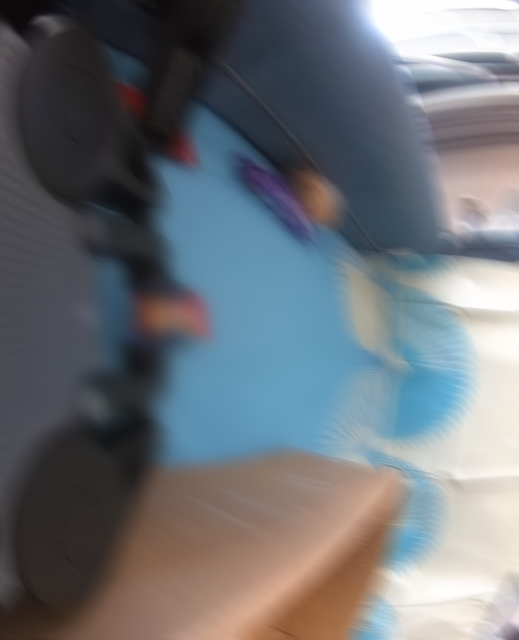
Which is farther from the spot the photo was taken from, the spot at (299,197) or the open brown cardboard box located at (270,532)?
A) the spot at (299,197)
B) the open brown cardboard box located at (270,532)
A)
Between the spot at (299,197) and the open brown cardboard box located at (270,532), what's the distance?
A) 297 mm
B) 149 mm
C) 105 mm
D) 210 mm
A)
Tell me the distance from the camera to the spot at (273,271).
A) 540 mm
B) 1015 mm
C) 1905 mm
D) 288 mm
D)
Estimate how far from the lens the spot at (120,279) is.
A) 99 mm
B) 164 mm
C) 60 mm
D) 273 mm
B)
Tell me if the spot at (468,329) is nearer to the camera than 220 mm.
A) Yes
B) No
B)
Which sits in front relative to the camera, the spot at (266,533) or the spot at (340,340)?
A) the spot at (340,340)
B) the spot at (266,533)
B)
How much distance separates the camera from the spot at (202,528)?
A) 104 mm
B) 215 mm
A)
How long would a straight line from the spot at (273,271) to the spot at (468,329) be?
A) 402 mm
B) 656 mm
A)
